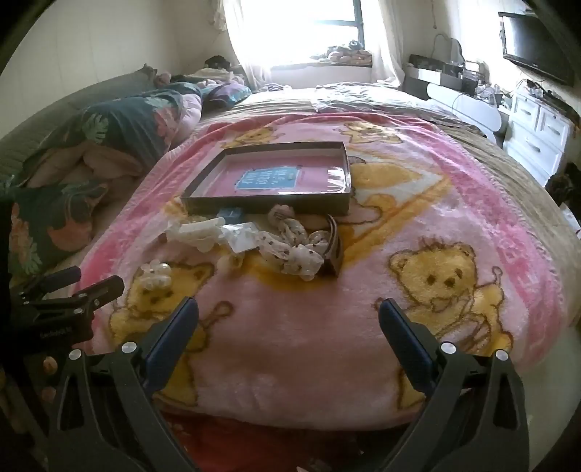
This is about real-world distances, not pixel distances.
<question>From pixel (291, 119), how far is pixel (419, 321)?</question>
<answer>approximately 77 centimetres</answer>
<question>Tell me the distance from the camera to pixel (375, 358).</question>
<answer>approximately 18 centimetres</answer>
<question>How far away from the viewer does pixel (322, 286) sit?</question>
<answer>approximately 25 centimetres</answer>
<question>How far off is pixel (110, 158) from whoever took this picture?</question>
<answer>approximately 49 centimetres</answer>
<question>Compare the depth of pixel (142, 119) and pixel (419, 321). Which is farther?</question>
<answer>pixel (142, 119)</answer>
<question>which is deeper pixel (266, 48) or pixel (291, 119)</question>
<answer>pixel (266, 48)</answer>
